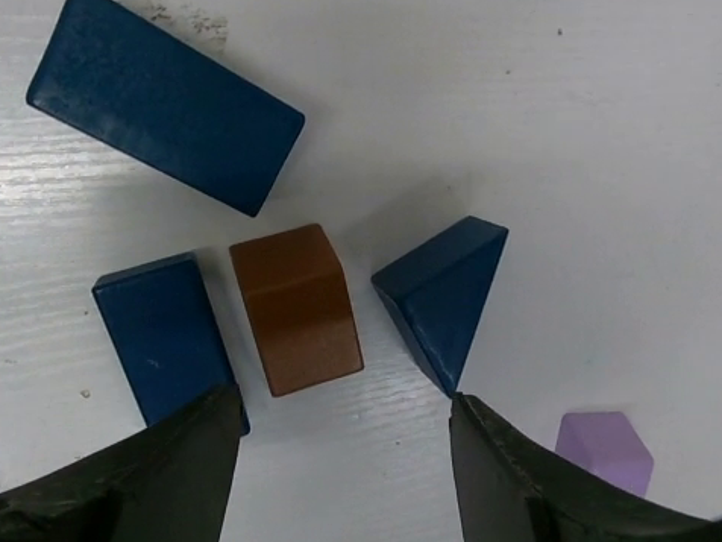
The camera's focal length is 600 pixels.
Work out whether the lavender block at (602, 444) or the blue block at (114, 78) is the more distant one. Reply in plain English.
The lavender block, I'd say.
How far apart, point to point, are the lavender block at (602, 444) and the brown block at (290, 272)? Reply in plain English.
About 0.145 meters apart.
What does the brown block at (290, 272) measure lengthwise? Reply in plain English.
It's 0.047 meters long.
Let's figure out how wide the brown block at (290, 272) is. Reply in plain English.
About 0.029 meters, judging by the image.
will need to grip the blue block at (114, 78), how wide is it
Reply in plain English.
0.029 meters wide.
